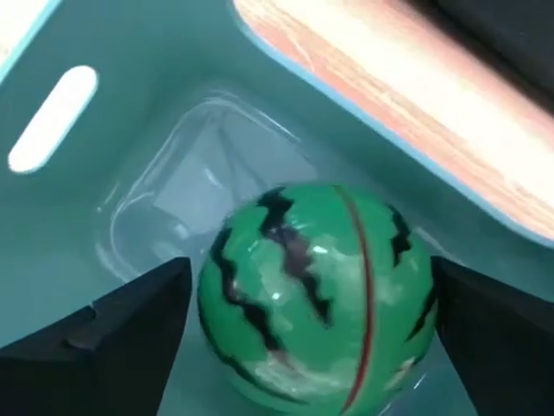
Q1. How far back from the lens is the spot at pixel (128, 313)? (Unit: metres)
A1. 0.071

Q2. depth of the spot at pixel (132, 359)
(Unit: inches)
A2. 2.8

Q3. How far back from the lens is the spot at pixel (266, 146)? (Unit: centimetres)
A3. 13.8

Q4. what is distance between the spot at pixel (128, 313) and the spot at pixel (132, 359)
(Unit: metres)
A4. 0.009

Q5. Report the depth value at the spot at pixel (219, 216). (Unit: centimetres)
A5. 13.9

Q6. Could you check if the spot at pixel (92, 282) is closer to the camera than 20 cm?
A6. Yes

